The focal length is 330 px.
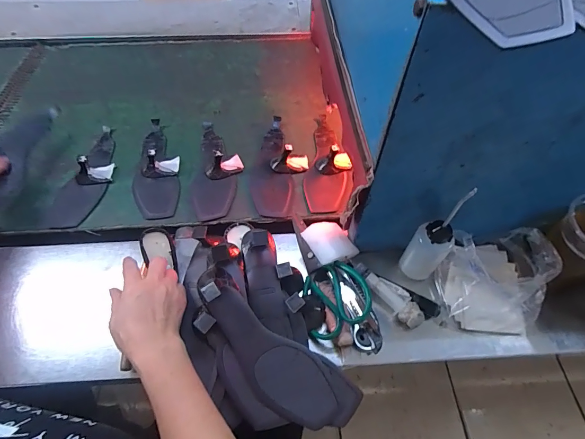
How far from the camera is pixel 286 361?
402mm

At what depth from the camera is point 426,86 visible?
0.27 metres

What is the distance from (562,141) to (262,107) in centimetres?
52.9

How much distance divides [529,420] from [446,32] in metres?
1.33

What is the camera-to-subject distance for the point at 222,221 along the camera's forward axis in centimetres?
56.0

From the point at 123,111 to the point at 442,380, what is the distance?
1.23 m

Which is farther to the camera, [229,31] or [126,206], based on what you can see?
[229,31]

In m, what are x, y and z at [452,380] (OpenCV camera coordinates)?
(0.556, 0.560, 1.147)

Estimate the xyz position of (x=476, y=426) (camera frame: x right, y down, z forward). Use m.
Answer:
(0.599, 0.675, 1.079)

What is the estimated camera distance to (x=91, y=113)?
28.11 inches

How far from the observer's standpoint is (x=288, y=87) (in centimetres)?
73.7

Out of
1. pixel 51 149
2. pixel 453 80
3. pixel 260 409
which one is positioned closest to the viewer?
pixel 453 80

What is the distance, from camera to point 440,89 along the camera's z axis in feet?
0.89

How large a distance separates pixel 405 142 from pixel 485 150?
8.9cm

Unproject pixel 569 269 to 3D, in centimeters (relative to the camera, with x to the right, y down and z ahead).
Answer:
(35.3, 6.4, 42.2)

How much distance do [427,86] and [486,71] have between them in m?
0.04

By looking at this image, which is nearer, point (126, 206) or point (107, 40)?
point (126, 206)

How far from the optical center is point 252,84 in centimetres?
74.6

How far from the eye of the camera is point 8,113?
0.70 metres

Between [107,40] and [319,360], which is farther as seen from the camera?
[107,40]

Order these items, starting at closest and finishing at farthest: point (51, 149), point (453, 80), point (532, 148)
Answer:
point (453, 80) < point (532, 148) < point (51, 149)

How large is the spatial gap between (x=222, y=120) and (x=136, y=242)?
12.35 inches

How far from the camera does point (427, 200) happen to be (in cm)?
40.4
